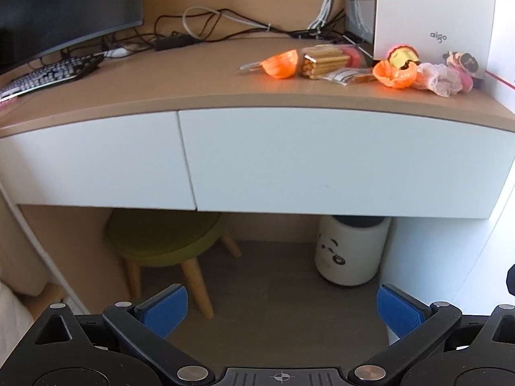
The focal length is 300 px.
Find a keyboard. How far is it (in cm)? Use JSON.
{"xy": [46, 74], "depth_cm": 79.0}
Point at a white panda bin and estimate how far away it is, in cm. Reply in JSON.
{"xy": [350, 249], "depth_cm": 121.0}
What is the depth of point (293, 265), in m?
1.532
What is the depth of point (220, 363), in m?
1.135
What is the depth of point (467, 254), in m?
0.639
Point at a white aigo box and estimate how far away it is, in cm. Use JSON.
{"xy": [434, 0], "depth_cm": 47.1}
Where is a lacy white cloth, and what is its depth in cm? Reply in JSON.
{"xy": [439, 79], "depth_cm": 43.7}
